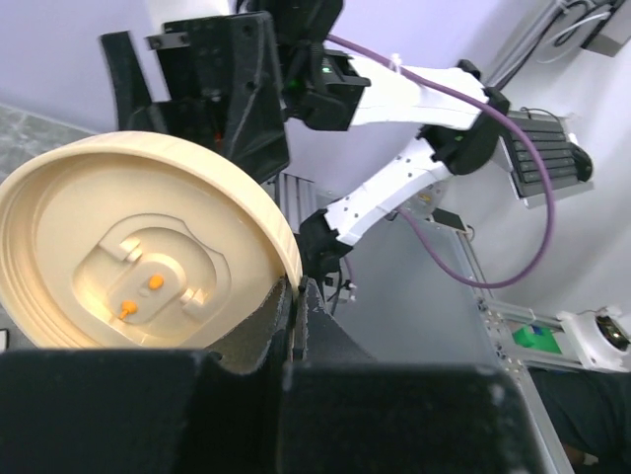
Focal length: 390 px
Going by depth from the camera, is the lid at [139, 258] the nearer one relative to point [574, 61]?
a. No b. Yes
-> b
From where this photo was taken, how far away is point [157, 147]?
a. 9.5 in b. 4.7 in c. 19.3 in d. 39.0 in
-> b
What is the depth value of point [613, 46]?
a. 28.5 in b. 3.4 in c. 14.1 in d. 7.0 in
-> a
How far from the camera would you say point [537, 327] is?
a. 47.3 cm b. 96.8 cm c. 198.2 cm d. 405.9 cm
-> b
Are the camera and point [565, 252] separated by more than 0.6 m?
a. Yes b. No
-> a
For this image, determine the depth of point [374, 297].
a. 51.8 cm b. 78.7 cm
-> b
